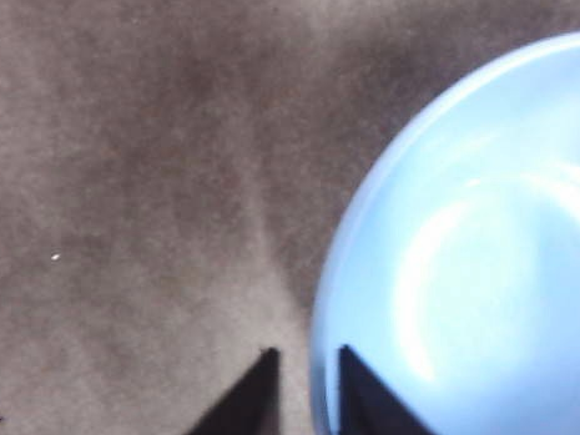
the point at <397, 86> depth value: 6.6 inches
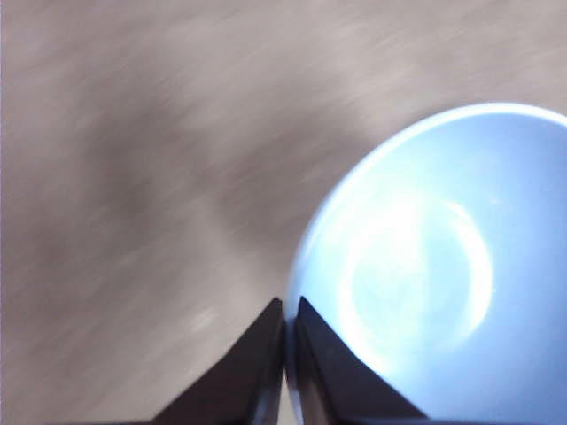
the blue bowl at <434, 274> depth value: 6.5 inches
